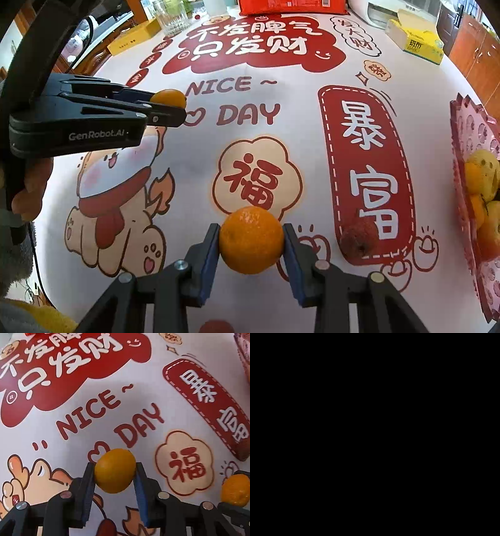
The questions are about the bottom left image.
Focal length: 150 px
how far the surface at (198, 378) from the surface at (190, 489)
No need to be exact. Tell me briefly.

Roughly 7 inches.

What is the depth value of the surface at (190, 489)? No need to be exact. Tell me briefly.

Around 7 inches.

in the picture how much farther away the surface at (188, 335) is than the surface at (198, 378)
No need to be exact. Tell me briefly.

The surface at (188, 335) is farther by 2 inches.

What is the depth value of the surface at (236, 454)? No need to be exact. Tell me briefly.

The surface at (236, 454) sits about 7 inches away.

